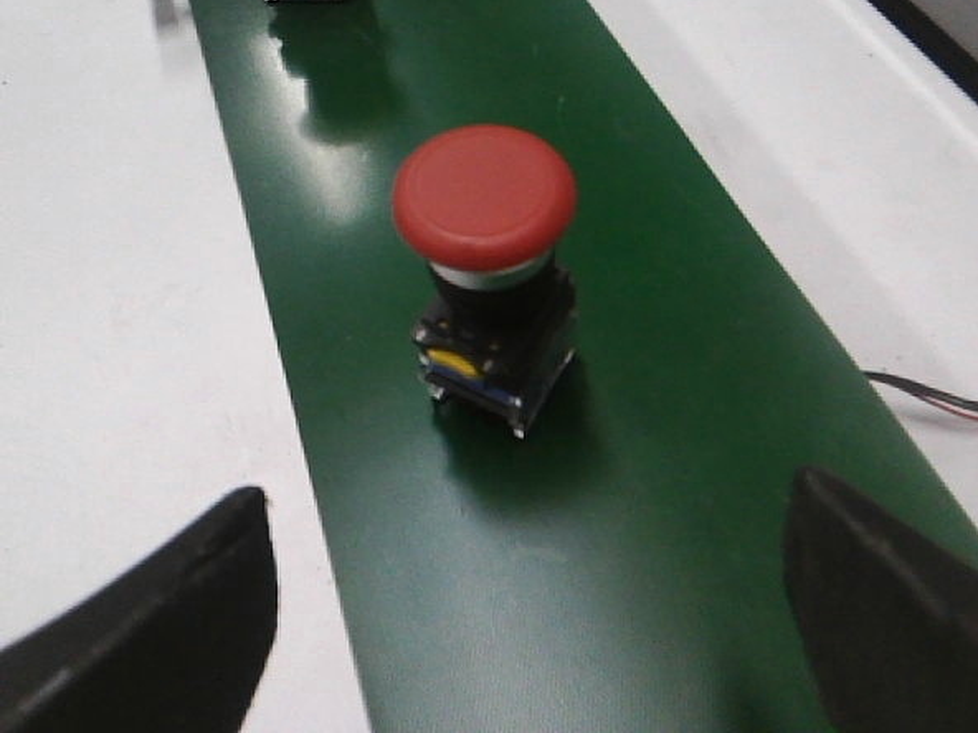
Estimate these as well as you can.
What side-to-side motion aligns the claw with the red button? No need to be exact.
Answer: 11 mm to the left
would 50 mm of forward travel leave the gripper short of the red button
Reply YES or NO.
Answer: YES
